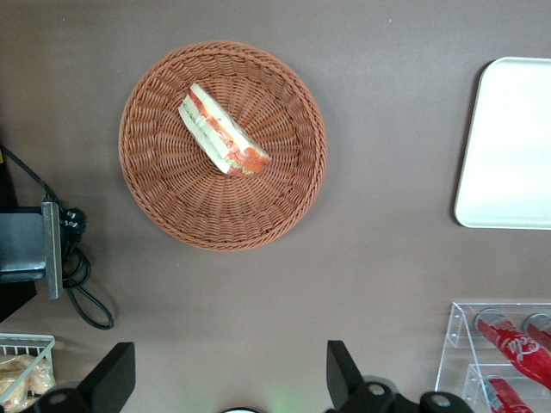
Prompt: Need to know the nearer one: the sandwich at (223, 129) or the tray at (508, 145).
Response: the sandwich

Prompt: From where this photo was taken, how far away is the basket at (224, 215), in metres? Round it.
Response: 0.54 metres

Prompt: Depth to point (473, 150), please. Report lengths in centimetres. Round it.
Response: 53 centimetres

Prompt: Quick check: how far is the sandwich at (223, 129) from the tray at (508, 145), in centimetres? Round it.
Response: 45 centimetres

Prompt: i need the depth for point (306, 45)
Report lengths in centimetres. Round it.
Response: 49 centimetres

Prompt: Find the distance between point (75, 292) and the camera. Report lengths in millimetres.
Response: 578 millimetres

